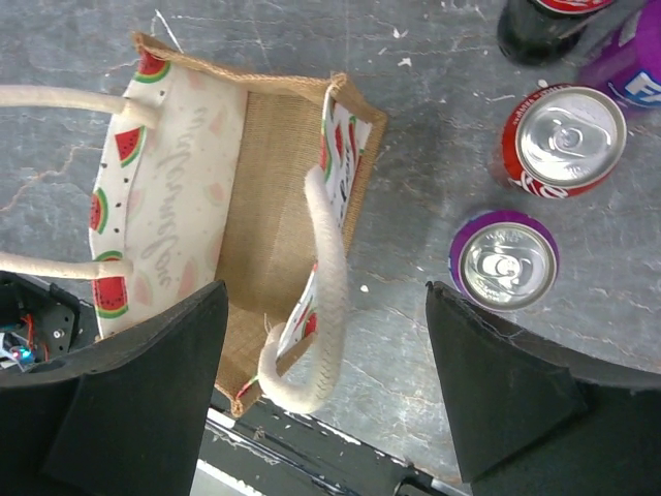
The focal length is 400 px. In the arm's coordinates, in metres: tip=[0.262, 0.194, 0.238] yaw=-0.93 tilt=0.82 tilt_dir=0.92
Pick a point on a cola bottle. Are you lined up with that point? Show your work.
Cola bottle: pixel (540, 31)
Going straight down, the gripper lands at: (325, 294)
Gap right in the picture ≈ 0.097 m
Gap up in the picture ≈ 0.141 m
Picture right, in the arm's axes = (cos(yaw), sin(yaw)) = (cos(-0.93), sin(-0.93)) = (0.598, -0.802)
Picture up, in the arm's axes = (-sin(yaw), cos(yaw)) = (0.802, 0.598)
Move = gap right × picture right + gap up × picture up = 0.097 × (0.598, -0.802) + 0.141 × (0.802, 0.598) = (0.171, 0.007) m
Target = tip + move = (0.262, 0.194) + (0.171, 0.007) = (0.433, 0.201) m
Distance to move = √(0.171² + 0.007²) = 0.171 m
Lined up (within 0.02 m)? 0.171 ≥ 0.02, so no
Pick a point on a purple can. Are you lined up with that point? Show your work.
Purple can: pixel (503, 262)
Going straight down, the gripper lands at: (325, 294)
Gap right in the picture ≈ 0.075 m
Gap up in the picture ≈ -0.001 m
Picture right, in the arm's axes = (cos(yaw), sin(yaw)) = (cos(-0.93), sin(-0.93)) = (0.598, -0.802)
Picture up, in the arm's axes = (-sin(yaw), cos(yaw)) = (0.802, 0.598)
Move = gap right × picture right + gap up × picture up = 0.075 × (0.598, -0.802) + (-0.001) × (0.802, 0.598) = (0.044, -0.061) m
Target = tip + move = (0.262, 0.194) + (0.044, -0.061) = (0.306, 0.133) m
Distance to move = √(0.044² + (-0.061)²) = 0.075 m
Lined up (within 0.02 m)? 0.075 ≥ 0.02, so no
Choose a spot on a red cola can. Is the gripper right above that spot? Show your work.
Red cola can: pixel (563, 142)
Going straight down, the gripper lands at: (325, 294)
Gap right in the picture ≈ 0.103 m
Gap up in the picture ≈ 0.068 m
Picture right, in the arm's axes = (cos(yaw), sin(yaw)) = (cos(-0.93), sin(-0.93)) = (0.598, -0.802)
Picture up, in the arm's axes = (-sin(yaw), cos(yaw)) = (0.802, 0.598)
Move = gap right × picture right + gap up × picture up = 0.103 × (0.598, -0.802) + 0.068 × (0.802, 0.598) = (0.116, -0.042) m
Target = tip + move = (0.262, 0.194) + (0.116, -0.042) = (0.378, 0.152) m
Distance to move = √(0.116² + (-0.042)²) = 0.123 m
Lined up (within 0.02 m)? 0.123 ≥ 0.02, so no
